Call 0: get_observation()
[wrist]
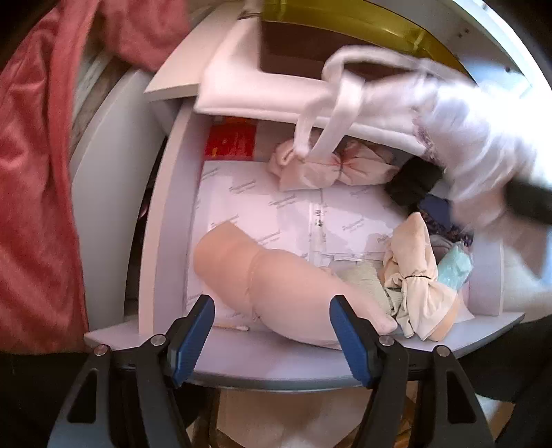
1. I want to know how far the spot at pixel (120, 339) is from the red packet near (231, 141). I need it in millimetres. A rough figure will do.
256 mm
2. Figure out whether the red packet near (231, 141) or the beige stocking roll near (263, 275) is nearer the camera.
the beige stocking roll
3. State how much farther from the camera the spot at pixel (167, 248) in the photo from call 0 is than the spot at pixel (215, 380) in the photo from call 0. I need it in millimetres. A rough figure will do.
58 mm
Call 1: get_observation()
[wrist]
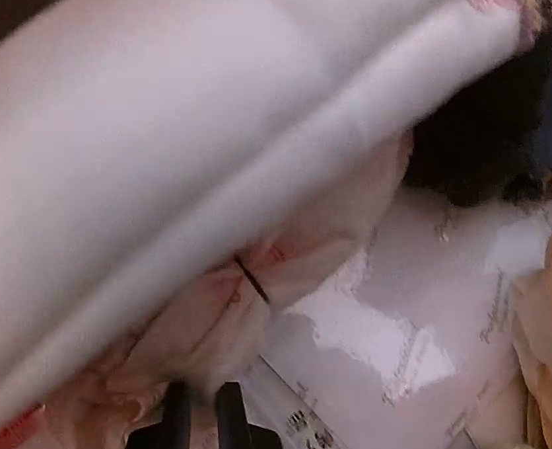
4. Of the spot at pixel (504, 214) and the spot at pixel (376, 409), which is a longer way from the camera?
the spot at pixel (504, 214)
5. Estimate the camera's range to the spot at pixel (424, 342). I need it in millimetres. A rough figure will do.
148 mm
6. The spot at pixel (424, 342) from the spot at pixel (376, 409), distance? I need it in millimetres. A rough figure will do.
32 mm
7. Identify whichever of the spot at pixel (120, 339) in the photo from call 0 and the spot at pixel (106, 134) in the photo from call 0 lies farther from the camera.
the spot at pixel (106, 134) in the photo from call 0
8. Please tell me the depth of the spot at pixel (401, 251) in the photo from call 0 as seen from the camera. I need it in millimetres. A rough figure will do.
189 mm
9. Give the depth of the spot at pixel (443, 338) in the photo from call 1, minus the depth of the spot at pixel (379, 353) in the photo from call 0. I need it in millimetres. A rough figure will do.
84 mm
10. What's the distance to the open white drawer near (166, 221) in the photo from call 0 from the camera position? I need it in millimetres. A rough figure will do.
172 mm
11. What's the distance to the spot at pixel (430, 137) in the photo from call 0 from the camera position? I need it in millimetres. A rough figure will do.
141 mm
